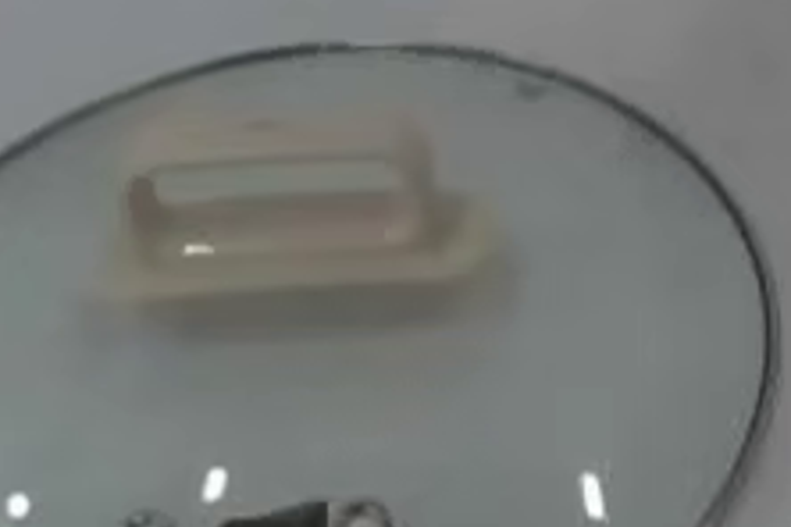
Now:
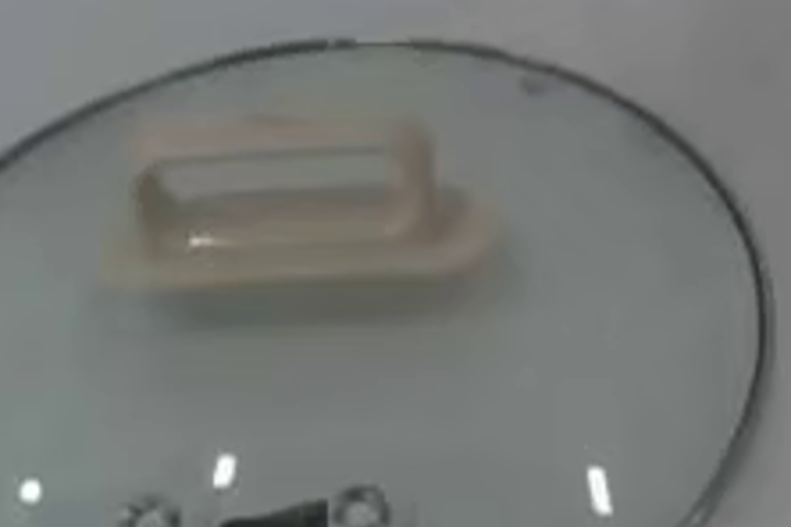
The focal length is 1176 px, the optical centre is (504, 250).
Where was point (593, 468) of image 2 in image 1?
[588, 473]
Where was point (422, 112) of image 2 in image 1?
[416, 117]
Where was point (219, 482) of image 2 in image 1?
[210, 496]
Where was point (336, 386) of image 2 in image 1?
[334, 396]
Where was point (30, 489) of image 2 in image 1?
[18, 503]
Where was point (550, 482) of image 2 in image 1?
[551, 490]
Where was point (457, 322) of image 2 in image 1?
[457, 330]
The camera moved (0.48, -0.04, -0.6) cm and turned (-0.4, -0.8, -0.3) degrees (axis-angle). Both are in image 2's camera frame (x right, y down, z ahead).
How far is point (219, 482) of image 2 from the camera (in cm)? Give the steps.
Match in image 1: (210, 496)
Lens distortion: small
Without the rotation = (210, 496) rotated by (0.4, 0.8, 0.3) degrees = (227, 485)
Parallax in x = 227 - 219 = 8 px, too small to triangulate
Depth: about 30.3 cm
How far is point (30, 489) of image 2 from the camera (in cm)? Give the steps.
Match in image 1: (18, 503)
Lens distortion: small
Without the rotation = (18, 503) rotated by (0.4, 0.8, 0.3) degrees = (37, 491)
Parallax in x = 37 - 30 = 7 px, too small to triangulate
Depth: about 30.4 cm
